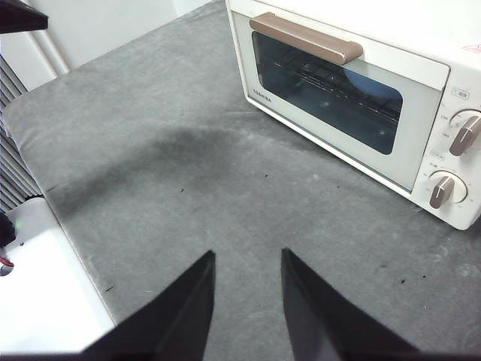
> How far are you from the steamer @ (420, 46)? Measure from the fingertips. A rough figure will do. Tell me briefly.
Estimated at 0.25 m.
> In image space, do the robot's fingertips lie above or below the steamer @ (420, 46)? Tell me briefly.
In the image, the robot's fingertips are below the steamer @ (420, 46).
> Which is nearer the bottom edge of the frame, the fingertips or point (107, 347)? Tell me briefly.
Point (107, 347) is nearer the bottom of the frame than the fingertips.
